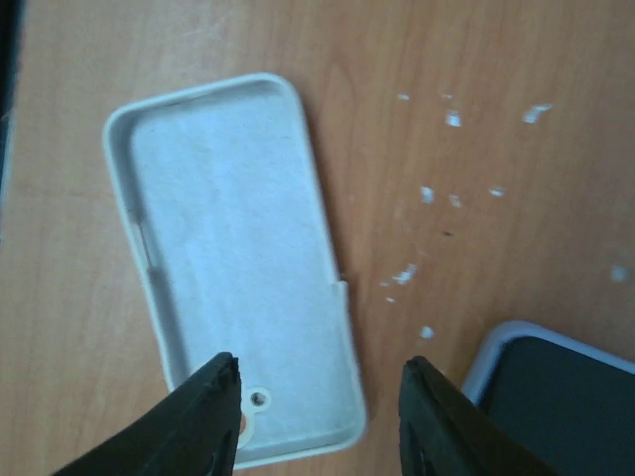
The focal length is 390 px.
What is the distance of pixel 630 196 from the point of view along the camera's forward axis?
0.493 feet

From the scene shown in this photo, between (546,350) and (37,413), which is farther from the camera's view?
(37,413)

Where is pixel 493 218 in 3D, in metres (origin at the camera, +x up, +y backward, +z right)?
(0.007, -0.154, 0.070)

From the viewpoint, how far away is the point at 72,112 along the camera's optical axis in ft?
0.514

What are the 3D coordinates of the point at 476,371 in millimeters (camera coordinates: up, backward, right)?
(-54, -153, 63)

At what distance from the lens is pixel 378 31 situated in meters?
0.147

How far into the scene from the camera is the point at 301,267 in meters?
0.158

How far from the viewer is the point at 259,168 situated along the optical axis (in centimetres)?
15.4

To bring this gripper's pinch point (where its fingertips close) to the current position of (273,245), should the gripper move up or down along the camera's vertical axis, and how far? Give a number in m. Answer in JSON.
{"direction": "up", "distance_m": 0.029}

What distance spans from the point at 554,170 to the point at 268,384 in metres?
0.145

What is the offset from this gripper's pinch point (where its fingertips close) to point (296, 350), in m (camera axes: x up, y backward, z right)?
(-0.015, -0.067, -0.010)

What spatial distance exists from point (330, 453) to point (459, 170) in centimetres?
13.3

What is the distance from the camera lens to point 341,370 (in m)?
0.162

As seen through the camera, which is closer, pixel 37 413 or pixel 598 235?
pixel 598 235

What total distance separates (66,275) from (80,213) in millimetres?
28

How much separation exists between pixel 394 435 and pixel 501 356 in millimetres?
58

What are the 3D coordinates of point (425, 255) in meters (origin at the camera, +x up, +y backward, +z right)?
(-0.008, -0.157, 0.044)

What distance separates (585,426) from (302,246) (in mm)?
132

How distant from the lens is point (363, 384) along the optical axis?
6.49 inches

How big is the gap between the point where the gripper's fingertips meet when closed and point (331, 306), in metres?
0.064

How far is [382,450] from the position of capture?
0.551ft

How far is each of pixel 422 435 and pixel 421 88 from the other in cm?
12.2

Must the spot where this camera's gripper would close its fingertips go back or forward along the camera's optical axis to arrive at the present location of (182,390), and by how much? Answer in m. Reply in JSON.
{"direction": "back", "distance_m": 0.025}

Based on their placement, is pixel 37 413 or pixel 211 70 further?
pixel 37 413

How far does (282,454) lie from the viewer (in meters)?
0.164
